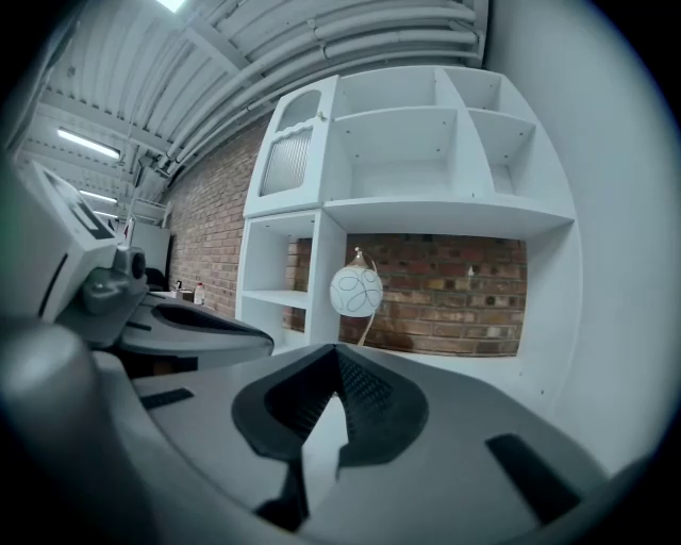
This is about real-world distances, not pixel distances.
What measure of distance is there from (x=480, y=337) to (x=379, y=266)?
1.613 ft

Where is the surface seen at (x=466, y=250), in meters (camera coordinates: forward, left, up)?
(0.512, -0.482, 0.063)

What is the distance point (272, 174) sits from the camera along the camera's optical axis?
1.530 feet

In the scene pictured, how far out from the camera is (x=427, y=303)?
1.813ft

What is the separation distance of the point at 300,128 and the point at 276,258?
486 mm

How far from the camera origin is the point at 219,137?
1328 millimetres

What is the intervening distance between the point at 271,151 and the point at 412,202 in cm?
51.7

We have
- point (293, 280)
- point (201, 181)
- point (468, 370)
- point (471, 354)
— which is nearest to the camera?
point (468, 370)

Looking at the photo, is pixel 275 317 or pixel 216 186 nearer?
pixel 275 317

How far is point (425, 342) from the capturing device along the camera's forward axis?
0.540m

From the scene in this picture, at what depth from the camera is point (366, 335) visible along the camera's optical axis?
24.49 inches

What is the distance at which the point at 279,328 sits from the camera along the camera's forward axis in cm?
64.8

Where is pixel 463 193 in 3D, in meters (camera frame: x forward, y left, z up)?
(0.375, -0.362, 0.216)

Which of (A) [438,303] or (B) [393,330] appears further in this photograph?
(B) [393,330]

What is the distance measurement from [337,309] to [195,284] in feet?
5.050

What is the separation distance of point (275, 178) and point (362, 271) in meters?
0.406

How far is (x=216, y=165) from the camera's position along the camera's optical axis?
127.8cm

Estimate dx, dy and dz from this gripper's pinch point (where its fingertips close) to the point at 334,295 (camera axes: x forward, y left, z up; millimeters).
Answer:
(262, 3, -12)

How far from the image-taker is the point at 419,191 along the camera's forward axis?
53.0 cm

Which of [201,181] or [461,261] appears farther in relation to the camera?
[201,181]

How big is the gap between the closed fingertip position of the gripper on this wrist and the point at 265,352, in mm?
49

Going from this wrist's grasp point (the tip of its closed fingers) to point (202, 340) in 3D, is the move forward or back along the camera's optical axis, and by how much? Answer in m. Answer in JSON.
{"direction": "back", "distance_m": 0.034}

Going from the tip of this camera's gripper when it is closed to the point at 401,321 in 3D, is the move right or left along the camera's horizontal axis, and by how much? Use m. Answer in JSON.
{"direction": "right", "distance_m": 0.249}

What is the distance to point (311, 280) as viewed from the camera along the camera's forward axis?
0.387m

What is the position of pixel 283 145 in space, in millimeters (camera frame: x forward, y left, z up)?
(468, 193, 428)

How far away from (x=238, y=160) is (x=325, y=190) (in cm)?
129.7

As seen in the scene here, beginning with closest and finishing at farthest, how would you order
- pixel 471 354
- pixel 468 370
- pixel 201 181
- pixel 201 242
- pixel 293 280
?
pixel 468 370 → pixel 471 354 → pixel 293 280 → pixel 201 242 → pixel 201 181
